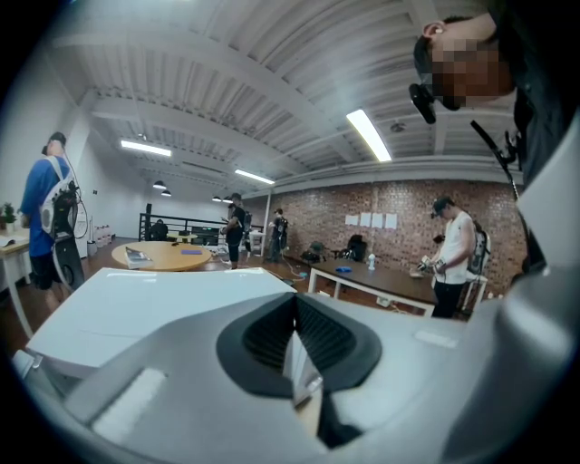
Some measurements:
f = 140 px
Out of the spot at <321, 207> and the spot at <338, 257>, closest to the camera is the spot at <338, 257>.
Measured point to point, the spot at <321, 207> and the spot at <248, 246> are 2.1 m apart.
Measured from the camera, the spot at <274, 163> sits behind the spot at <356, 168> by 0.5 m.
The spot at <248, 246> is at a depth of 2.6 m.
